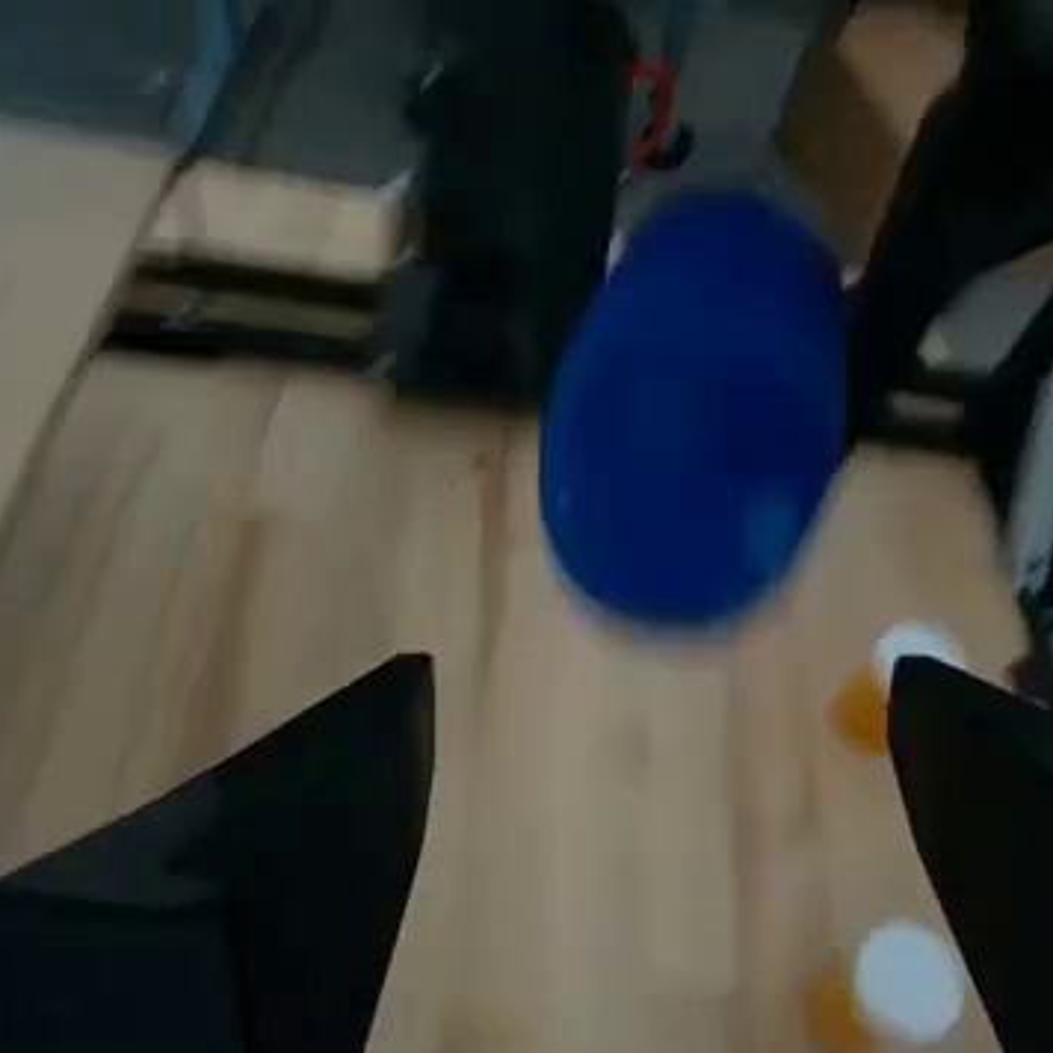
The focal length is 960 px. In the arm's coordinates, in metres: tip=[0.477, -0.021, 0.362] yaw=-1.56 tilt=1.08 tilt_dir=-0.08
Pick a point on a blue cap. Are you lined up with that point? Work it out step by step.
Blue cap: at (696, 400)
Where the gripper would land if lowered vertically: below the picture
Gap right in the picture ≈ 0.002 m
Gap up in the picture ≈ 0.043 m
Picture right, in the arm's axes = (cos(yaw), sin(yaw)) = (cos(-1.56), sin(-1.56)) = (0.011, -1.000)
Picture up, in the arm's axes = (-sin(yaw), cos(yaw)) = (1.000, 0.011)
Move = gap right × picture right + gap up × picture up = 0.002 × (0.011, -1.000) + 0.043 × (1.000, 0.011) = (0.043, -0.002) m
Target = tip + move = (0.477, -0.021) + (0.043, -0.002) = (0.520, -0.023) m
Distance to move = √(0.043² + (-0.002)²) = 0.043 m
Lined up (within 0.02 m)? 0.043 ≥ 0.02, so no
